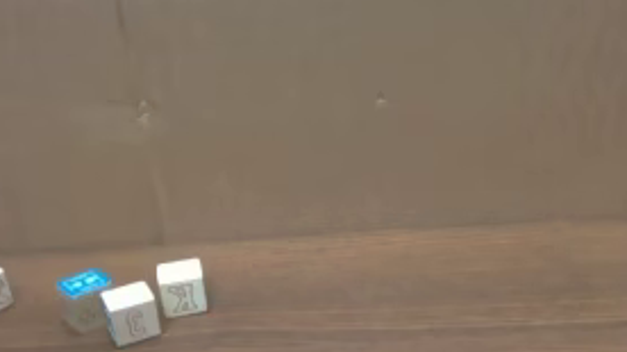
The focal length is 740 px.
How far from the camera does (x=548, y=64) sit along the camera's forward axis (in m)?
0.576

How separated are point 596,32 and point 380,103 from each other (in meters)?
0.173

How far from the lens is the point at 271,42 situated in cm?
58.4

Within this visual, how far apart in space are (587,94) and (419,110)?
0.133 m

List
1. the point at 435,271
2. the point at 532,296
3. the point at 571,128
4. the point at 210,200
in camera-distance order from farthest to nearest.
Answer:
the point at 210,200
the point at 571,128
the point at 435,271
the point at 532,296

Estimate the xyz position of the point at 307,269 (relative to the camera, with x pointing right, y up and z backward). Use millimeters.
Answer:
(-4, -73, -574)

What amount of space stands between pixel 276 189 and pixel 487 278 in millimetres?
194

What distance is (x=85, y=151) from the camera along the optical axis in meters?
0.624

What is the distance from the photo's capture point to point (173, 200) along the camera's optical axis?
633mm

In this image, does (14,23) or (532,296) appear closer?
(532,296)

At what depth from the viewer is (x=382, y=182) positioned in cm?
61.6

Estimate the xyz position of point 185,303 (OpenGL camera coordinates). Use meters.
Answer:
(-0.089, -0.089, -0.516)

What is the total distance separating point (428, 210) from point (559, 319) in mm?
175

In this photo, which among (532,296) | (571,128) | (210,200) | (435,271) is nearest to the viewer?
(532,296)

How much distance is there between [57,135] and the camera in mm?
621

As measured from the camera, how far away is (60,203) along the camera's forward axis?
2.103 feet

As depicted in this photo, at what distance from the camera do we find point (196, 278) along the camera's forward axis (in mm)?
513

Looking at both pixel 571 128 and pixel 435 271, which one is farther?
pixel 571 128

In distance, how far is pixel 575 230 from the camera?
23.43 inches

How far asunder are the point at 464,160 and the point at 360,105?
9.7 cm

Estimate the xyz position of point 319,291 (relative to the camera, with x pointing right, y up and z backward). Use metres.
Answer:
(0.005, -0.085, -0.536)

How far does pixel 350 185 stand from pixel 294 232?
0.215 feet

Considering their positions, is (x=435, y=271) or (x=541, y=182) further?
(x=541, y=182)
